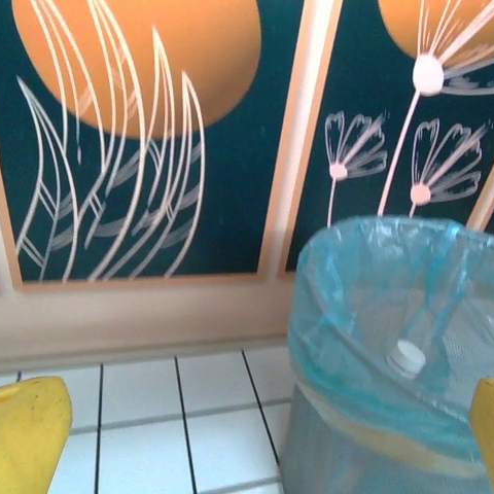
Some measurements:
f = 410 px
To close up the space between the gripper and the bin @ (421, 341), which way should the gripper move sideways?
A. right
B. left
A
If the goal is clearance from the white-capped bottle @ (408, 358), is the correct sideways move for the gripper right or left?
A. left
B. right
A
